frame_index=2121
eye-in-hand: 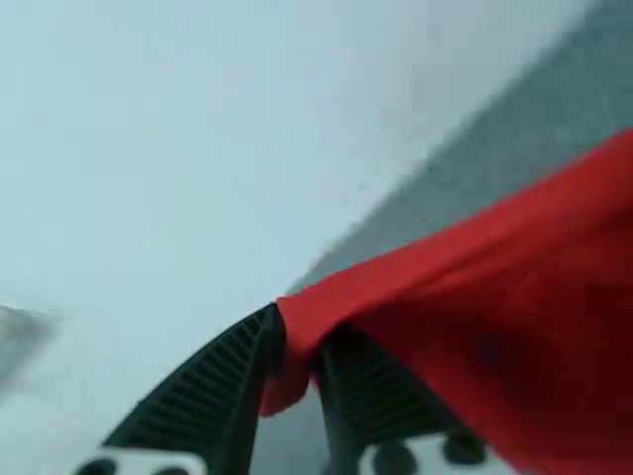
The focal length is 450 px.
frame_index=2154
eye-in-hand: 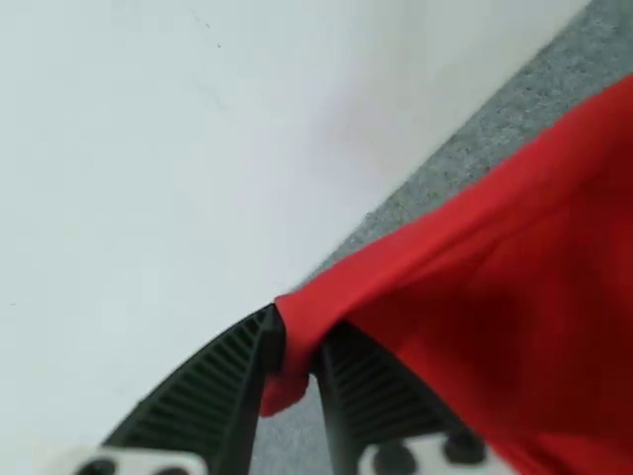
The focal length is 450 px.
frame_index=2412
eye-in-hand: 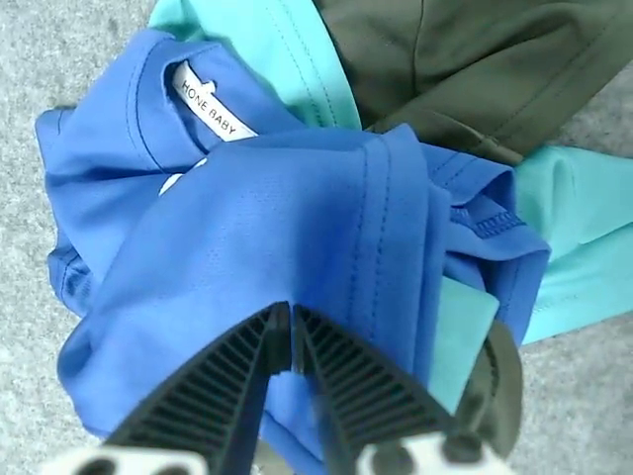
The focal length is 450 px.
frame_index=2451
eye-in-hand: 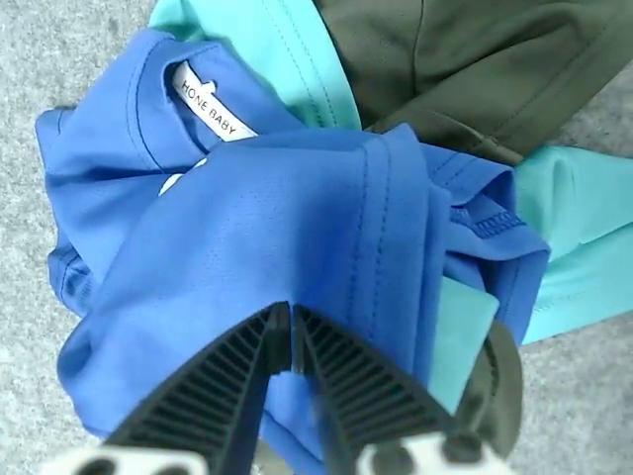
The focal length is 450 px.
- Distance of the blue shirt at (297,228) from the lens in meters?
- 0.147 m
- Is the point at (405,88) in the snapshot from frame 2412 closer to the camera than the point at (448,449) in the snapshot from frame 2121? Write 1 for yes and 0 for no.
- 0
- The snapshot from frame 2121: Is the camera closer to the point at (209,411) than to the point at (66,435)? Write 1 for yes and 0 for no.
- 1
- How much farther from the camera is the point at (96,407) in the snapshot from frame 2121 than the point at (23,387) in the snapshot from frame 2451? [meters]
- 0.305 m
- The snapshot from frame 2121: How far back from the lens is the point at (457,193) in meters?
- 0.443 m
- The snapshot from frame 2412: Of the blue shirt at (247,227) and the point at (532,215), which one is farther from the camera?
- the point at (532,215)
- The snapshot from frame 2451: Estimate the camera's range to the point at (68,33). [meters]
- 0.217 m
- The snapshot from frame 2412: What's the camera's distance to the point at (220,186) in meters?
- 0.155 m
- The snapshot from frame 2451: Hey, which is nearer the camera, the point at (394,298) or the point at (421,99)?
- the point at (394,298)
